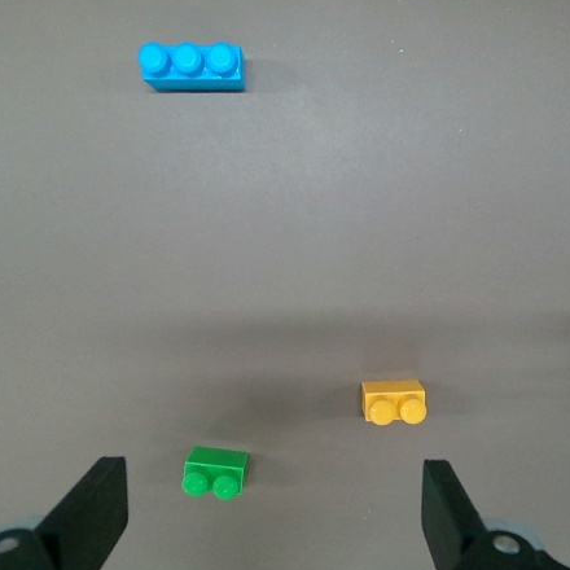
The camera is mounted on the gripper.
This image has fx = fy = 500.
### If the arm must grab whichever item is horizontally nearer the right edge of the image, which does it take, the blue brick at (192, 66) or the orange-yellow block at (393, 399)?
The orange-yellow block

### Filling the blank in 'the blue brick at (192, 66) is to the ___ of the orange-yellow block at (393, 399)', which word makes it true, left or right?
Left

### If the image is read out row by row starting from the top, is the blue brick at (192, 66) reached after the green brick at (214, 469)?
No

